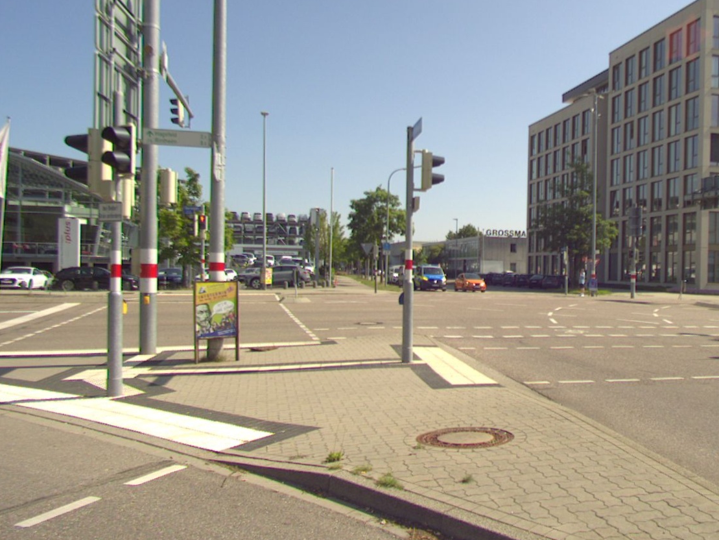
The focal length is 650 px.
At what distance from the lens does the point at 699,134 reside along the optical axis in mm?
55535

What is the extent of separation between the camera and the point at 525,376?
28.7 feet

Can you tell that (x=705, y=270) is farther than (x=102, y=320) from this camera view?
Yes

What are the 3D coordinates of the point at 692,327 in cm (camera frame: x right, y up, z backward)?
(975, -164, -1787)

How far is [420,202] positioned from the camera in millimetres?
9687

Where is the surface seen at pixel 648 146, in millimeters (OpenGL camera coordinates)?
(29908, 12443, -63686)

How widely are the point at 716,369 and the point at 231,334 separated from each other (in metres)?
7.67

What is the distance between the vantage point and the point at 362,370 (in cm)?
946

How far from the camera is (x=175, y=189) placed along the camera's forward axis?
11.9m

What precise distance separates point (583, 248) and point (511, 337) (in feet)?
147

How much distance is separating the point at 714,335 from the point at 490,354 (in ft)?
26.4

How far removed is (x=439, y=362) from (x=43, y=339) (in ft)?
30.3

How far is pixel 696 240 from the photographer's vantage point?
55706 millimetres

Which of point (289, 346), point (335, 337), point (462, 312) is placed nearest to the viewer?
point (289, 346)

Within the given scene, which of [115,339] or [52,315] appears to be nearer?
[115,339]

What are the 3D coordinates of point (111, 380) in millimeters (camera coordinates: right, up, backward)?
(-3361, -1472, -9480)

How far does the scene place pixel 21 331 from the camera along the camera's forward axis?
16.7 meters

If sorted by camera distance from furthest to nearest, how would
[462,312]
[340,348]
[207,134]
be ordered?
1. [462,312]
2. [340,348]
3. [207,134]

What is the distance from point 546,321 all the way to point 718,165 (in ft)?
155

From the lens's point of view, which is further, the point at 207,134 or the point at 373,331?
the point at 373,331

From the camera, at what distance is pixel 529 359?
10.6 m

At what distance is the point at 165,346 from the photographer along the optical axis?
13.6m

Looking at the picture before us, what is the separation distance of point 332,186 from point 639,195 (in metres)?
35.8
